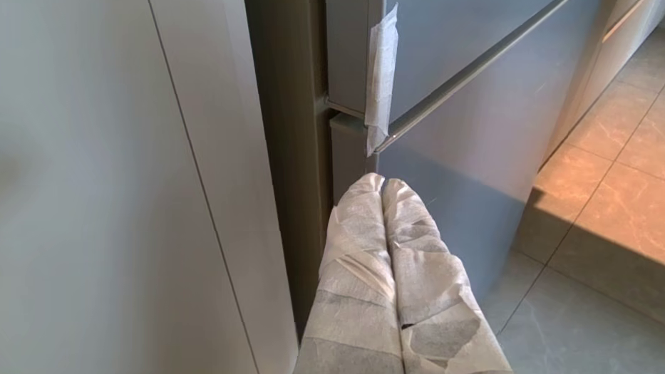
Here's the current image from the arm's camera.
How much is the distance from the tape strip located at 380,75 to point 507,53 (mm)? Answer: 255 millimetres.
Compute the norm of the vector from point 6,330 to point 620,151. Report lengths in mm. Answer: 1806 millimetres.
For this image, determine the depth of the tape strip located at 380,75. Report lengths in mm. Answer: 315 millimetres.
